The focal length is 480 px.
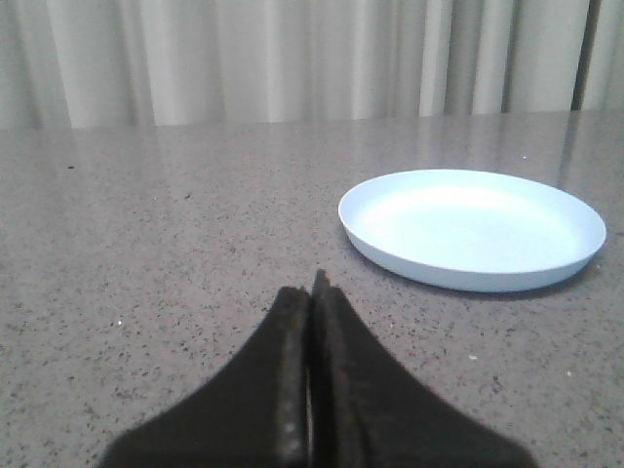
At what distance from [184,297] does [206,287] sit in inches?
0.63

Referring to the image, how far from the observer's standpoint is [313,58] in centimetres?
74.4

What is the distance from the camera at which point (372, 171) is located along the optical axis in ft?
1.699

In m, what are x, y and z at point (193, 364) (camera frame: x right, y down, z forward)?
(-0.059, 0.075, 0.239)

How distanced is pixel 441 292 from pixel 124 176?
0.366 meters

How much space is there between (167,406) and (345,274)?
0.458ft

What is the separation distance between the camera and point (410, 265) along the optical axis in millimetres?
289

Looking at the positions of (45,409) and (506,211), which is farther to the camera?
(506,211)

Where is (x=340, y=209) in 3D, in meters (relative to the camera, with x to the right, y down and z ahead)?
(0.021, -0.002, 0.363)

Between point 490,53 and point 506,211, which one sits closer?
point 506,211

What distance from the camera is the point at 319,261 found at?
332mm

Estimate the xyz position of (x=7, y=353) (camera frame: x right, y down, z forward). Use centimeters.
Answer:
(-15.9, 7.3, 25.0)

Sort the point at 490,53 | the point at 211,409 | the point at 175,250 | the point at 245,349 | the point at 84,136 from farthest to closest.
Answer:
the point at 490,53
the point at 84,136
the point at 175,250
the point at 245,349
the point at 211,409

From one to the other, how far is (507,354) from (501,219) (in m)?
0.171

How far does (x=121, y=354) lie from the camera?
0.810ft

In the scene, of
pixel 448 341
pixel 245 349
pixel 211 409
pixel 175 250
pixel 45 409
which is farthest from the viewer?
pixel 175 250

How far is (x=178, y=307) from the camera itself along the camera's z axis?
284 mm

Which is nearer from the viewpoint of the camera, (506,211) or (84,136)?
(506,211)

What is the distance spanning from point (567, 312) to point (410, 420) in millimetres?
244

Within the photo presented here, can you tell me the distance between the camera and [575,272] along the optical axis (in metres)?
0.295

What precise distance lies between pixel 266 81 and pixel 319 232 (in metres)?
0.430

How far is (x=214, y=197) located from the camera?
45.1 centimetres

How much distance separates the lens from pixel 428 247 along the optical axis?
0.345m
